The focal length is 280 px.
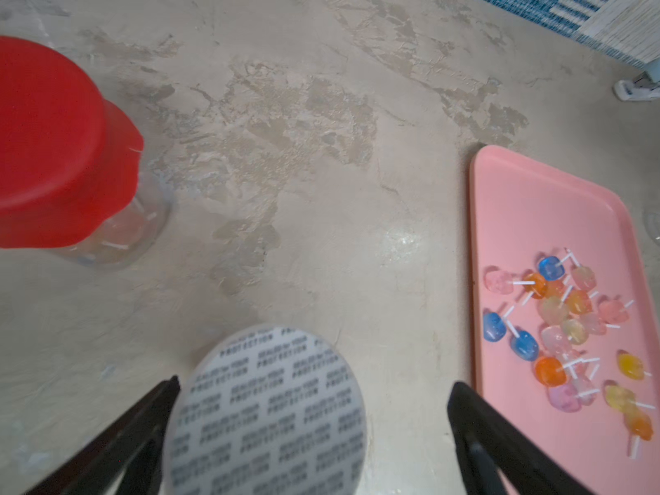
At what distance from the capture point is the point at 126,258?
0.555 feet

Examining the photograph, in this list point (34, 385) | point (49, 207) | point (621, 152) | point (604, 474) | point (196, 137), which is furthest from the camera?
point (621, 152)

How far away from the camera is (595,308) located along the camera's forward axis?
29.6 cm

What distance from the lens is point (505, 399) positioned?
235 mm

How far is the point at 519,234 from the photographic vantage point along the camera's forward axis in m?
0.291

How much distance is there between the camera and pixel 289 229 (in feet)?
0.712

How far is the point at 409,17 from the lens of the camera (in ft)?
1.114

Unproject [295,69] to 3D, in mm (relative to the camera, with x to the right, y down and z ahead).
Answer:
(-34, -160, 261)

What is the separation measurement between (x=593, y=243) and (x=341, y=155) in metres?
0.301

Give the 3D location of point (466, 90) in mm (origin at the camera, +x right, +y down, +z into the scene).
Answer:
(162, -176, 335)

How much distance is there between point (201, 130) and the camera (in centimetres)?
21.5

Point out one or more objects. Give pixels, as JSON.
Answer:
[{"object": "printed seal disc", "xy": [270, 411]}]

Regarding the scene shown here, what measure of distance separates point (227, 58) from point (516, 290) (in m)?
0.331

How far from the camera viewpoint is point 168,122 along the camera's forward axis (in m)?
0.209

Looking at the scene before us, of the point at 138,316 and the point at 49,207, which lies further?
the point at 138,316

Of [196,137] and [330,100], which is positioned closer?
[196,137]

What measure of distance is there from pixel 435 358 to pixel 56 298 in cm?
26.4

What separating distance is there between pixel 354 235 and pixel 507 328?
0.158m
